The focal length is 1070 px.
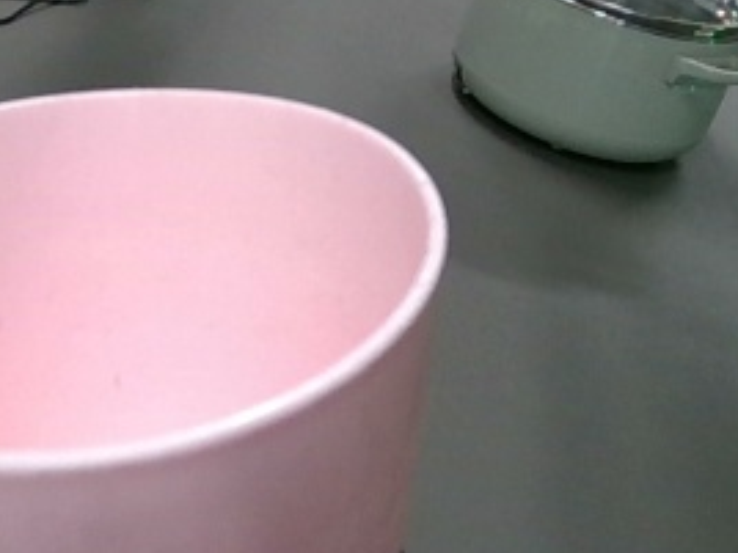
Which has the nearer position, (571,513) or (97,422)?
(97,422)

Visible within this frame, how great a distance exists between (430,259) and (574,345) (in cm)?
65.4

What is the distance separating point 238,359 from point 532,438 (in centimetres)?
52.1

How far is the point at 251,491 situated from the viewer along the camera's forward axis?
82mm

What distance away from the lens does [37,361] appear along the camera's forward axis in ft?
0.46

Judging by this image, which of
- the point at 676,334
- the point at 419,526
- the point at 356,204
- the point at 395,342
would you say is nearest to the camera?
the point at 395,342

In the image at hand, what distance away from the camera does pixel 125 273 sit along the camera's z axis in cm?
14.1

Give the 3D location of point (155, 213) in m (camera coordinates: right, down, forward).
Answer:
(-0.028, -0.008, 0.138)

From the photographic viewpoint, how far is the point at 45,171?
134mm

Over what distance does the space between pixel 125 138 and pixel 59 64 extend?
767 mm

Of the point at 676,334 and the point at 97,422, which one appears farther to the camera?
the point at 676,334

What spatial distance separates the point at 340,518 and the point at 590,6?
859 mm

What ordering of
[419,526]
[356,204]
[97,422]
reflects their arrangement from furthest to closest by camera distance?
1. [419,526]
2. [97,422]
3. [356,204]

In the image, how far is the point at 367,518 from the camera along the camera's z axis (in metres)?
0.10

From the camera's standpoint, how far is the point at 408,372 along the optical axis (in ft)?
0.31

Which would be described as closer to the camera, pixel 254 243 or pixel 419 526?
pixel 254 243

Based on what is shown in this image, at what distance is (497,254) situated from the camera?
0.81 metres

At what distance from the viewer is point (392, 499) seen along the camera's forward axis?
10.3 centimetres

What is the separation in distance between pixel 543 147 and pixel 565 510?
452 millimetres

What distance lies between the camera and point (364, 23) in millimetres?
1109

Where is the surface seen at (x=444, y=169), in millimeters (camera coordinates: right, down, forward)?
(59, -89, 894)

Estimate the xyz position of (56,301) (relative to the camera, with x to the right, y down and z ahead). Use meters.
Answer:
(-0.042, 0.003, 0.140)
